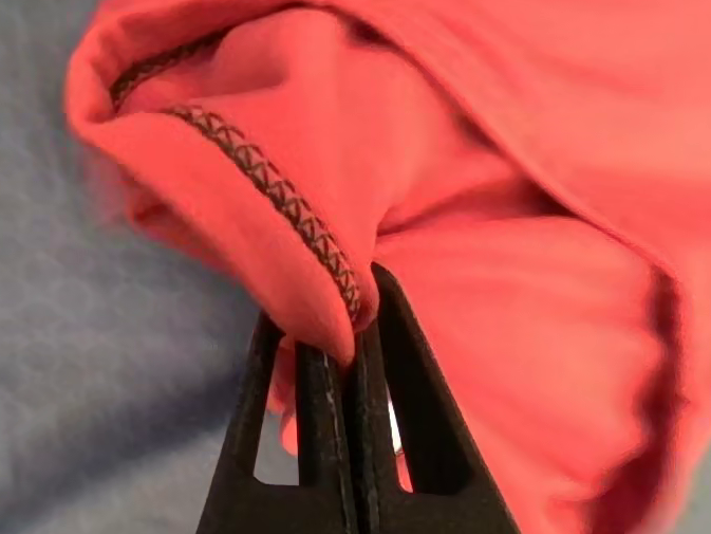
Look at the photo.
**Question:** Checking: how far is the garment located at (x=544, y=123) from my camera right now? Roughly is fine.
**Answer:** roughly 6 inches

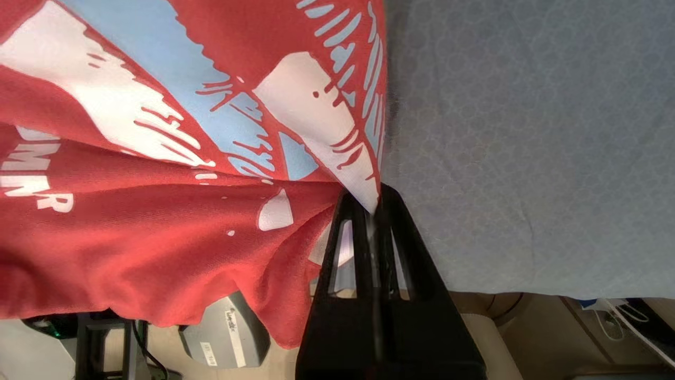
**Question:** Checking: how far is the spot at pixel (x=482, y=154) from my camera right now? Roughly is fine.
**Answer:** roughly 7 inches

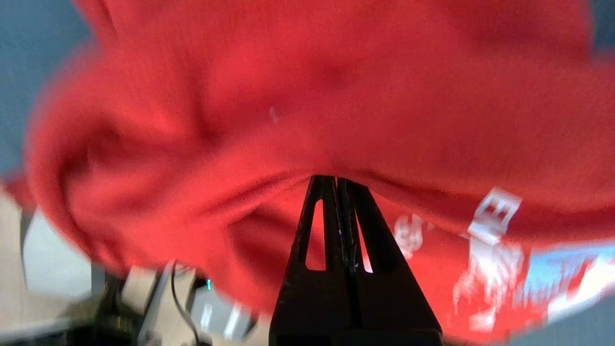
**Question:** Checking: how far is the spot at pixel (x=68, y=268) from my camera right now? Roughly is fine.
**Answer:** roughly 29 inches

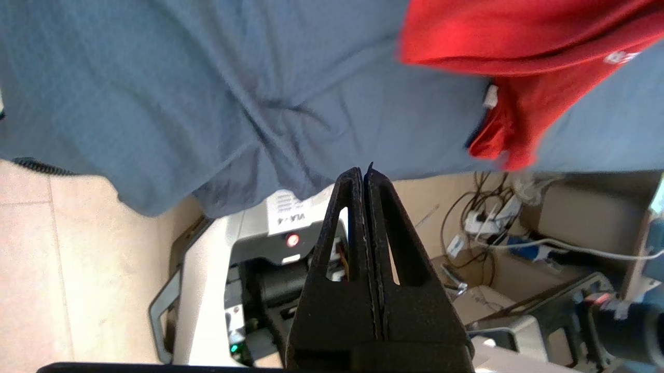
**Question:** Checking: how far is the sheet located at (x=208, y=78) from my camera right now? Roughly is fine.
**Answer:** roughly 11 inches

